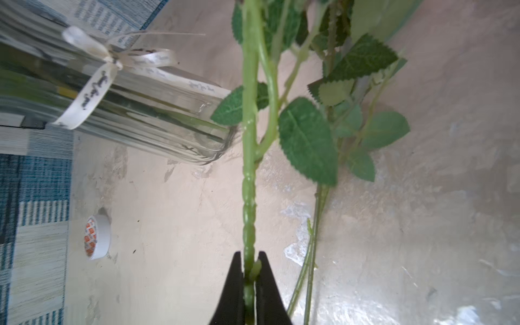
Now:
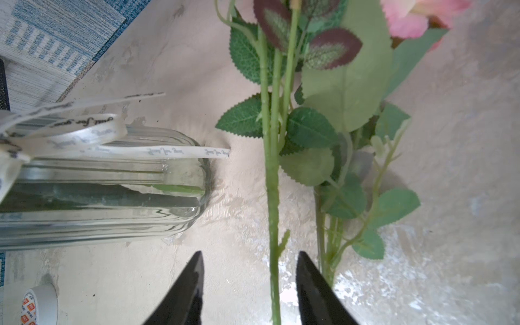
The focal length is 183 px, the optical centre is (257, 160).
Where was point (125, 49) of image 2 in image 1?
[167, 19]
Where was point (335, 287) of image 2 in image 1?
[329, 203]
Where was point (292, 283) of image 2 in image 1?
[295, 202]
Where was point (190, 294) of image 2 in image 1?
on the gripper
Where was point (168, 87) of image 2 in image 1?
[202, 49]
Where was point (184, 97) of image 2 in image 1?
[216, 57]
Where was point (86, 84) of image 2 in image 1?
hidden
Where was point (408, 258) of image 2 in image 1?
[391, 175]
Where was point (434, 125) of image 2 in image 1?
[428, 63]
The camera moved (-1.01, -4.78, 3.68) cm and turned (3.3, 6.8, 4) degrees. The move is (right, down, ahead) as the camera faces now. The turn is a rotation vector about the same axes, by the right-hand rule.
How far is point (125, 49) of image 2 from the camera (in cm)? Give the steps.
In image 1: (167, 19)
Lens distortion: small, but non-square pixels can throw off triangulation
Depth by eye ≈ 32.0 cm
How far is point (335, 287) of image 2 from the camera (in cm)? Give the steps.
In image 1: (329, 203)
Lens distortion: small, but non-square pixels can throw off triangulation
Depth by eye ≈ 13.9 cm
